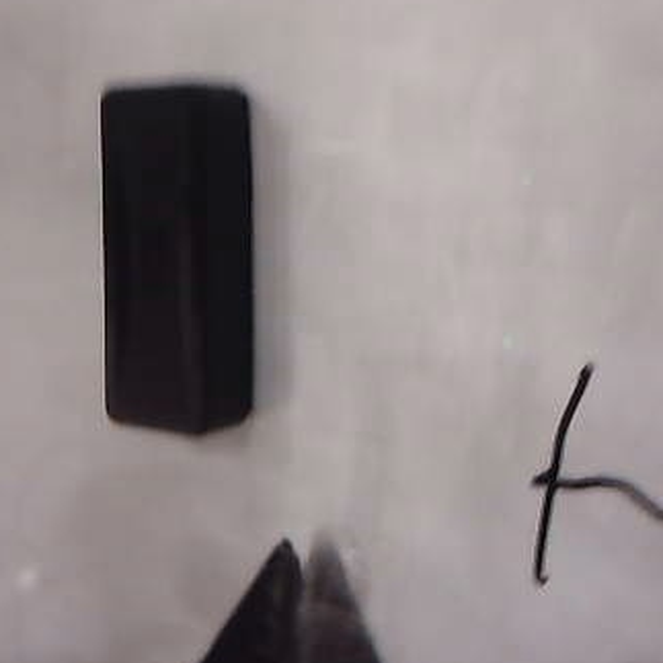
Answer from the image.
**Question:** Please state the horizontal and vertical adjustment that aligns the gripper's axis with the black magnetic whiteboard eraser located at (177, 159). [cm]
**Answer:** 6.6 to the left; 7.3 down

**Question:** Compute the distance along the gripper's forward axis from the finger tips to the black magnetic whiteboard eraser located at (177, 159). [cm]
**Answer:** 21.5

